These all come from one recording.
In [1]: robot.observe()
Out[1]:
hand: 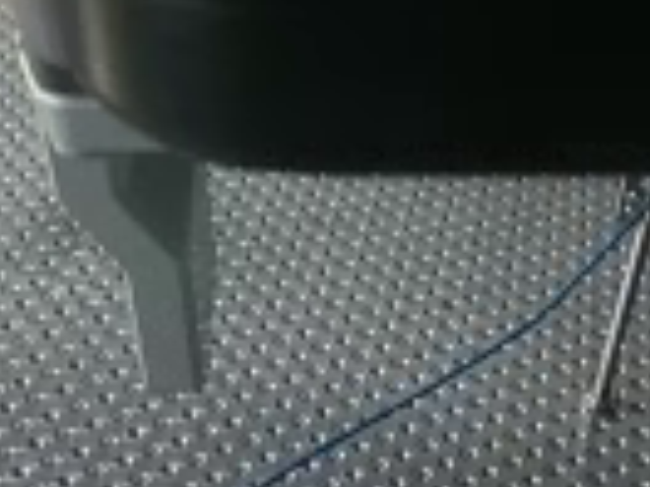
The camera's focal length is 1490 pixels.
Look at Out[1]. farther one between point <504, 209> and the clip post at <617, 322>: Point <504, 209>.
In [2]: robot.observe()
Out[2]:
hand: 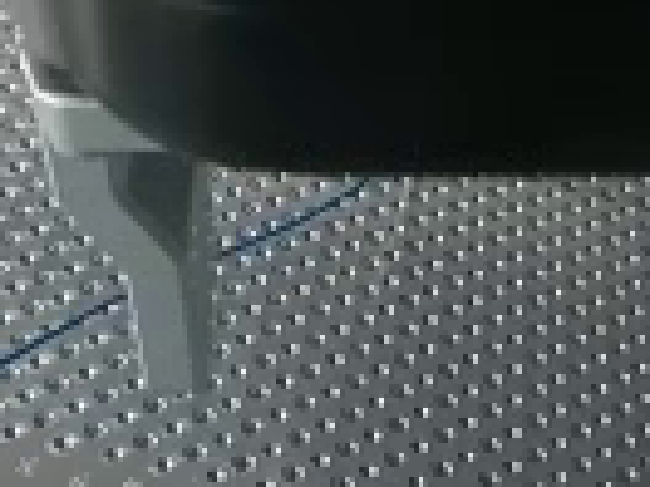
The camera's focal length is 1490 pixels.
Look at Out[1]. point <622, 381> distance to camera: 0.747 meters.
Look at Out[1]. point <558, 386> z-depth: 0.739 meters.
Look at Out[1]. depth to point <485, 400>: 0.722 meters.
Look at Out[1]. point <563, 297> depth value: 0.802 meters.
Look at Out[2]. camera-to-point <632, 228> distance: 0.762 meters.
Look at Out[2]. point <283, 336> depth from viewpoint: 0.647 meters.
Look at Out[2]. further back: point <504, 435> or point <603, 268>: Point <603, 268>.
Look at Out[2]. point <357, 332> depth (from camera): 0.659 meters.
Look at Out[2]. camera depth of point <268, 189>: 0.723 meters.
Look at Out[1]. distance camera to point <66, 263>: 0.781 meters.
